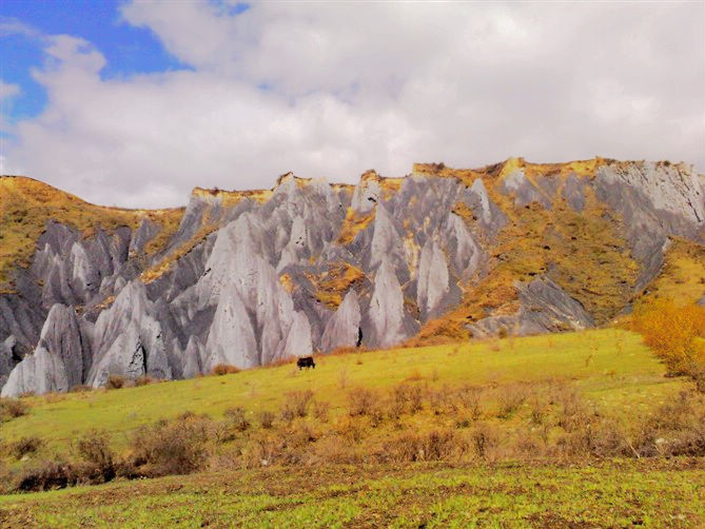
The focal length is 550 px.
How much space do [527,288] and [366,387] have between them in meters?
45.8

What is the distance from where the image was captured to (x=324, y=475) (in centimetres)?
1402

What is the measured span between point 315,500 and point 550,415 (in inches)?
433

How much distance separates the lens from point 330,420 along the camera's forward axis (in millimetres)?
22765

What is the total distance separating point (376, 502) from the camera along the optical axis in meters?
10.7

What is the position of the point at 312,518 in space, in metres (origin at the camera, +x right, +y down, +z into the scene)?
(-0.73, 4.61, 10.01)

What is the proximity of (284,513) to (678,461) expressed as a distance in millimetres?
8643

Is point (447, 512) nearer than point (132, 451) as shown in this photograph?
Yes

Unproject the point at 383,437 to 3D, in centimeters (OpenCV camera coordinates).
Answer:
(108, 614, 1954)

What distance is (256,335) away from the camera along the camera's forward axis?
7970cm

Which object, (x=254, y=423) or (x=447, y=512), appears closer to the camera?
(x=447, y=512)

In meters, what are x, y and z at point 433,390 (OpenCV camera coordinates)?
(3.79, 5.89, 25.78)

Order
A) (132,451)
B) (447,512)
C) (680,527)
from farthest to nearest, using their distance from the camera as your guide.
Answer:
(132,451), (447,512), (680,527)

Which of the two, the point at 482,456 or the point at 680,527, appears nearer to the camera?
the point at 680,527

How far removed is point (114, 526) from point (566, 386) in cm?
1835

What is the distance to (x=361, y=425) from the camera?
21435 mm

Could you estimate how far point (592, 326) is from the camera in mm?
70093

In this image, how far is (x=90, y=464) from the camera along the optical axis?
1837cm

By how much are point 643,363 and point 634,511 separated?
69.1 ft

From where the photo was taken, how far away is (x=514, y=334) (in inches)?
2265

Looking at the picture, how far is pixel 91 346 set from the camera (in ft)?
262

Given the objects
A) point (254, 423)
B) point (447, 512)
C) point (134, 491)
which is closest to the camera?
point (447, 512)

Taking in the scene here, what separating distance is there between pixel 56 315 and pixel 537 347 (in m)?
67.2
